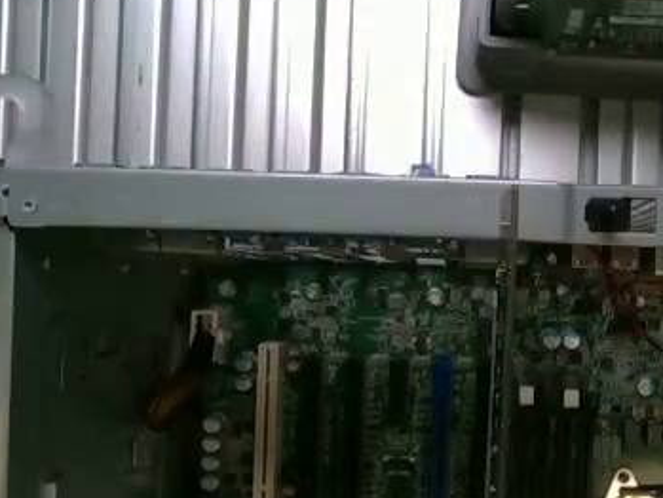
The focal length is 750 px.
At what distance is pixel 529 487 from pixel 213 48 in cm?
27.0

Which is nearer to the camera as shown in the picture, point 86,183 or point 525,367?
point 86,183

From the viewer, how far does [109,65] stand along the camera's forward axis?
40.5cm

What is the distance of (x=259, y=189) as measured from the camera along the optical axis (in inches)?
8.46

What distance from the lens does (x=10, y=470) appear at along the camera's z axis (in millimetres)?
229

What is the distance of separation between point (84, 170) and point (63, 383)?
0.077m

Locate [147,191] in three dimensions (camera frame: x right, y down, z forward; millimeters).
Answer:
(-51, -16, 220)

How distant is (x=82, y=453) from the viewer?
0.272 m

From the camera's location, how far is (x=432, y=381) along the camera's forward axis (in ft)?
1.157

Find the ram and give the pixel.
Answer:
(496, 447)

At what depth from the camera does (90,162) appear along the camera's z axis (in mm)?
404

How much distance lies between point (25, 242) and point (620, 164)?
273mm

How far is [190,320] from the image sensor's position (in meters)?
0.365

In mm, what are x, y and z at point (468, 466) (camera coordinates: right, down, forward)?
(66, 105, 350)

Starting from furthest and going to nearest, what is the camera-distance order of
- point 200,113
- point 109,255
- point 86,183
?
point 200,113 → point 109,255 → point 86,183

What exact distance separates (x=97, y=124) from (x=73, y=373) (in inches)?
7.01

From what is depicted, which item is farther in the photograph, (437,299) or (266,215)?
(437,299)

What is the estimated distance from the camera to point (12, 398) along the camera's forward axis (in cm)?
23.1
